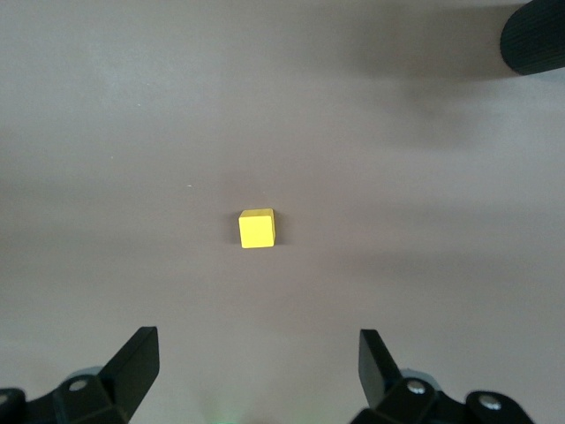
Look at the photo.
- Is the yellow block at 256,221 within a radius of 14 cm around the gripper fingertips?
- no
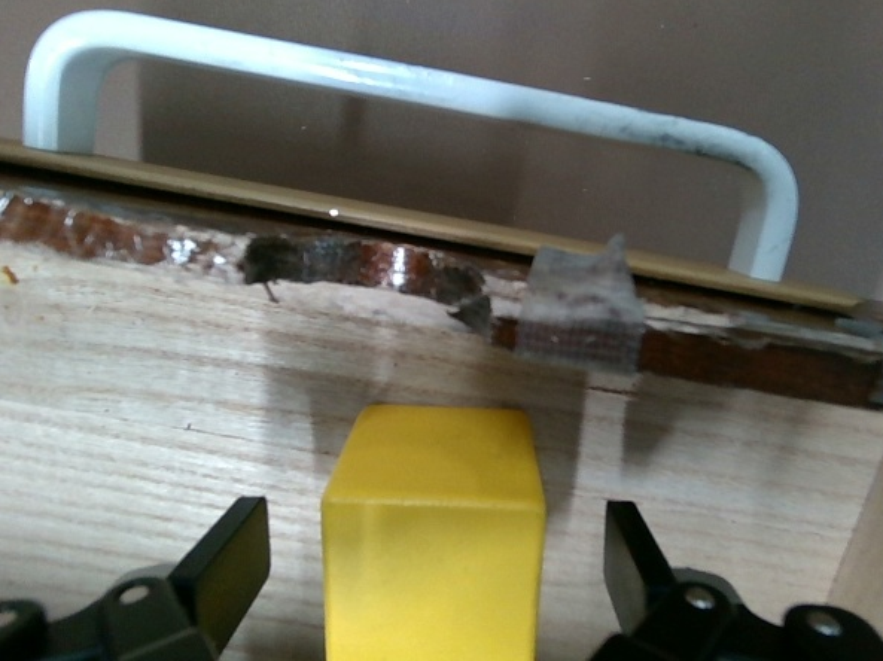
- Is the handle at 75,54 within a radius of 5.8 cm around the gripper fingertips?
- no
